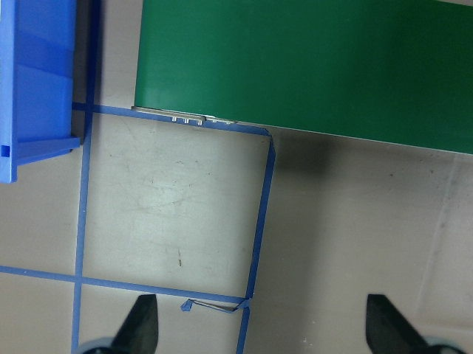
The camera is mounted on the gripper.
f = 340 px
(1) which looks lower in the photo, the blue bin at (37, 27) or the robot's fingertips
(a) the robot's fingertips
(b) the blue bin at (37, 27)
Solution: (a) the robot's fingertips
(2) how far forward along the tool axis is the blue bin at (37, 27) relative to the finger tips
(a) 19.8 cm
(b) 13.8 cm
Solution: (a) 19.8 cm
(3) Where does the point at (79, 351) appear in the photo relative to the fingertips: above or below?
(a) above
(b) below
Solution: (b) below
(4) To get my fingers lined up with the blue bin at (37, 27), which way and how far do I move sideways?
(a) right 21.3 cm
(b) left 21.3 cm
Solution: (b) left 21.3 cm
